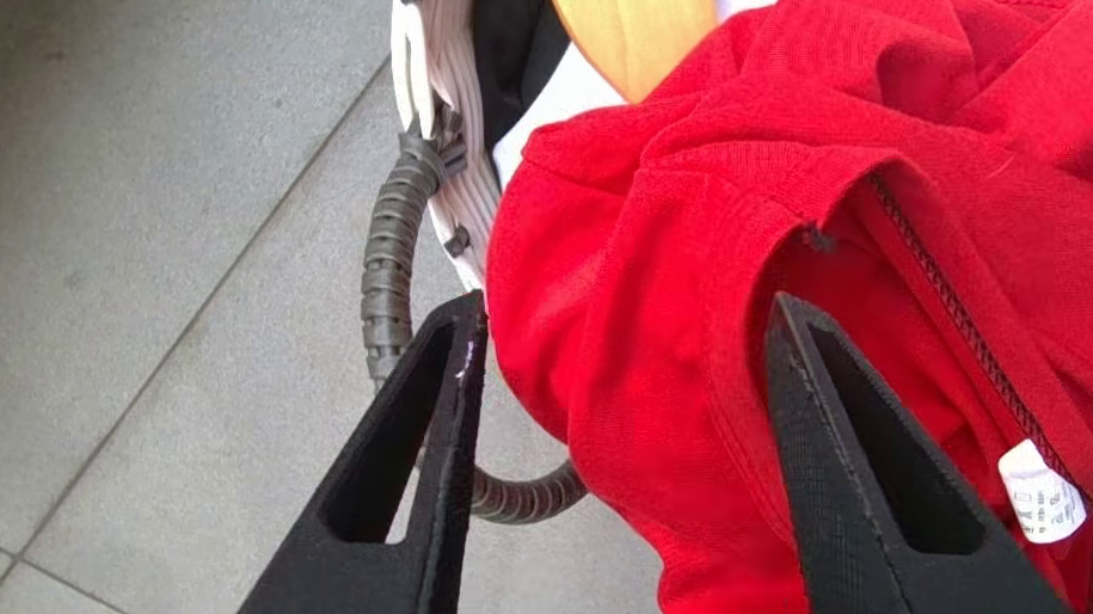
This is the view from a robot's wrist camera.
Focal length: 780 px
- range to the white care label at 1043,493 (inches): 6.8
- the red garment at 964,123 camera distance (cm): 18.0
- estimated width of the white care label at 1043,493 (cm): 1.2
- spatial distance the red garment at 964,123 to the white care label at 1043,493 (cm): 8.7
